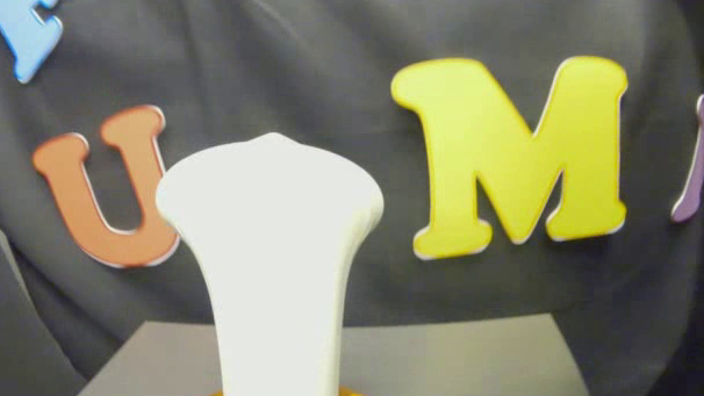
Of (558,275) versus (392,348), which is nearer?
(392,348)

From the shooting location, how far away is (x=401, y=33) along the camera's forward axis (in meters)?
0.448

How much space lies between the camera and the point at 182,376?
33.0 cm

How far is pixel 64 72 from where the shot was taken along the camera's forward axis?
46.8cm

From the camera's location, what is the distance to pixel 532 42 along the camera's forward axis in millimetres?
438

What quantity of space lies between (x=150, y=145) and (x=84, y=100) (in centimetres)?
15.6

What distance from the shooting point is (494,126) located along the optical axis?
1.527ft

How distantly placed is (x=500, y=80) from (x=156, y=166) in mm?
517

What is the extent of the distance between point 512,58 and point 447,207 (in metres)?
0.252

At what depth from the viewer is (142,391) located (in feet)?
0.986

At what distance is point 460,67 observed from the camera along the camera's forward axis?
1.471ft

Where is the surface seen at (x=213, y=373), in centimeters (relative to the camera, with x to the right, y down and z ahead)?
(-14.2, 21.0, 33.9)

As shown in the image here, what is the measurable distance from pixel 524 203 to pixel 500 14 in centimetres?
29.8

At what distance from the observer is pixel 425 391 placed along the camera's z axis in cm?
30.5

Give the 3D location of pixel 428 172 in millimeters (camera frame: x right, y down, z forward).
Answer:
(102, -41, 504)

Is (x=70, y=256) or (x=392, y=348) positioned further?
(x=70, y=256)
